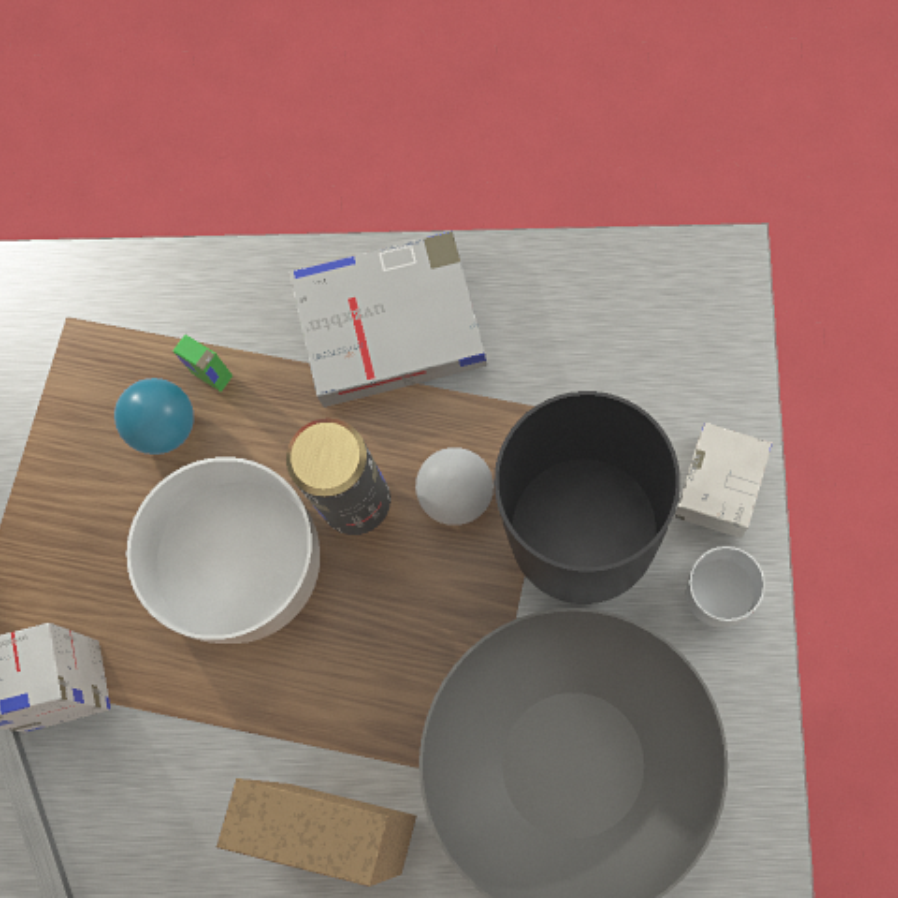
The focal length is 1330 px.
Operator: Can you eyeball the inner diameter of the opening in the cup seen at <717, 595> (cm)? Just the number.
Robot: 5.0
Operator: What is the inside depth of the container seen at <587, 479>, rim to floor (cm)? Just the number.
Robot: 14.9
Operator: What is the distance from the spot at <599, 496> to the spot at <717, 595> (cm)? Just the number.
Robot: 11.3
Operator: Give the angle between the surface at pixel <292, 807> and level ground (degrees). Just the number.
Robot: 0
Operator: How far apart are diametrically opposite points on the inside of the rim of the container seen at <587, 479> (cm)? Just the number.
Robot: 11.2
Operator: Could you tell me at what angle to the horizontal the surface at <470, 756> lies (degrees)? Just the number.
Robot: 37
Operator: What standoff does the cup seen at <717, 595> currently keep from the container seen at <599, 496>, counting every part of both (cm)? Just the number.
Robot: 2.8
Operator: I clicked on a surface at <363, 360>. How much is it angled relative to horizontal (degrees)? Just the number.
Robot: 0
